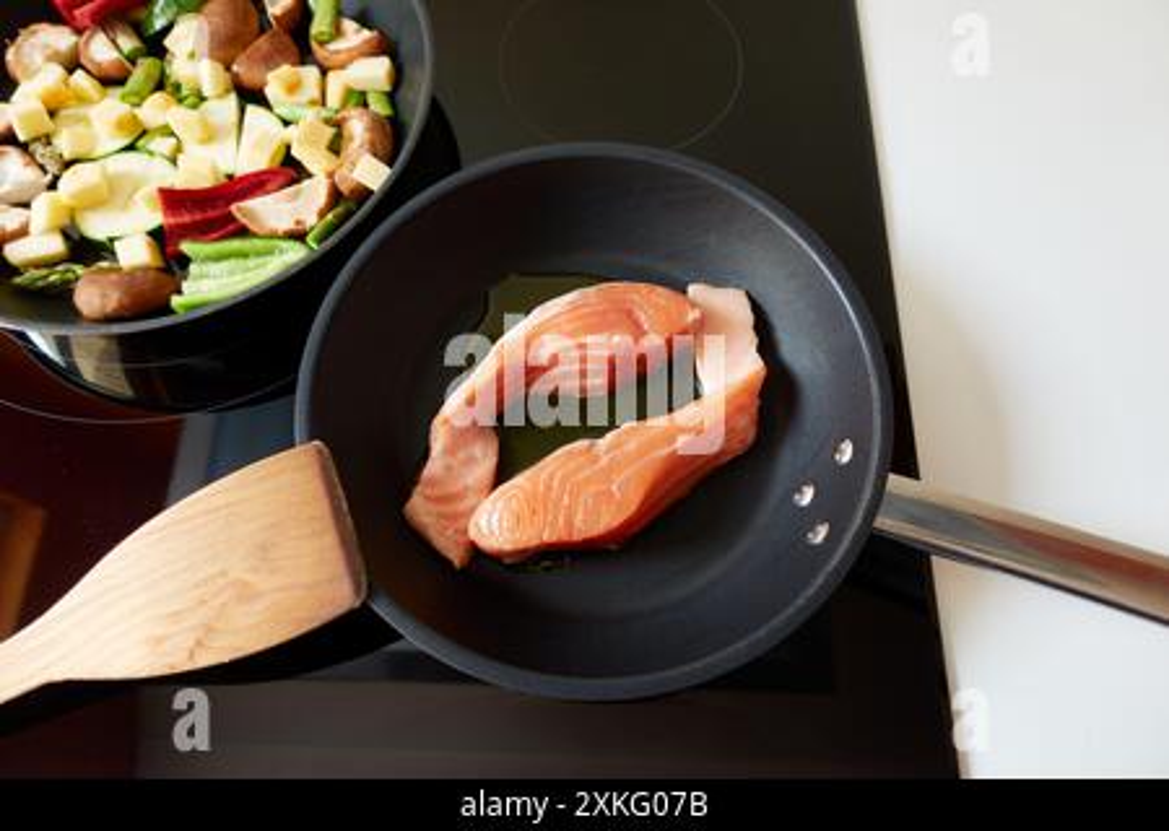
the diced zucchini at (128, 198) - width (centimetres) ... 5
the red bell pepper piece at (214, 206) length (centimetres) ... 7
the raw salmon fillet at (637, 453) vs the sliced mushroom at (289, 209) (larger) ... raw salmon fillet
the sliced mushroom at (289, 209) depth from viewpoint (centimetres) ... 70
far object the red bell pepper piece at (214, 206) vs the pan rim at (783, 616) ... red bell pepper piece
